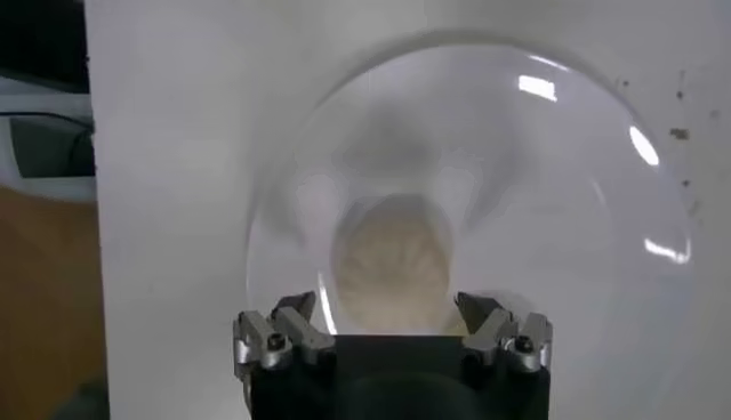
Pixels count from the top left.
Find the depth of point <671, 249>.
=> approx. 28.6 centimetres
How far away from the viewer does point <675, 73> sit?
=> approx. 28.2 centimetres
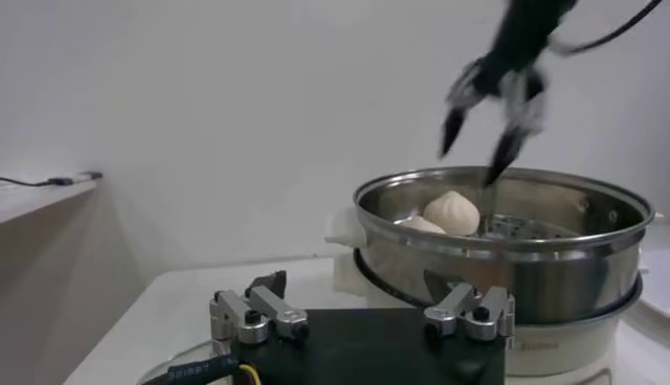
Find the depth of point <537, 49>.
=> approx. 32.6 centimetres
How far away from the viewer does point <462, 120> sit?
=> approx. 40.4 centimetres
